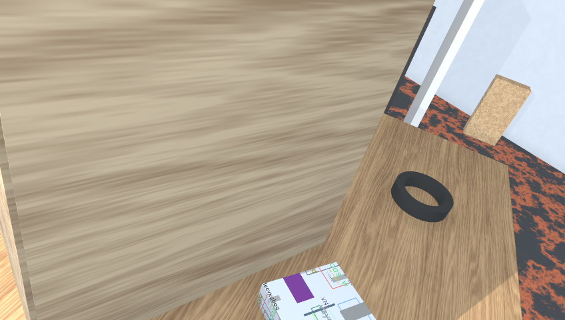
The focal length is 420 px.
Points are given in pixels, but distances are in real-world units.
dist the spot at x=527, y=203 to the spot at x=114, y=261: 250 centimetres
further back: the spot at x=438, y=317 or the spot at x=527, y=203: The spot at x=527, y=203
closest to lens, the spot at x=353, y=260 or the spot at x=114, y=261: The spot at x=114, y=261
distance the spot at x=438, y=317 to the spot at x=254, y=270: 25 centimetres
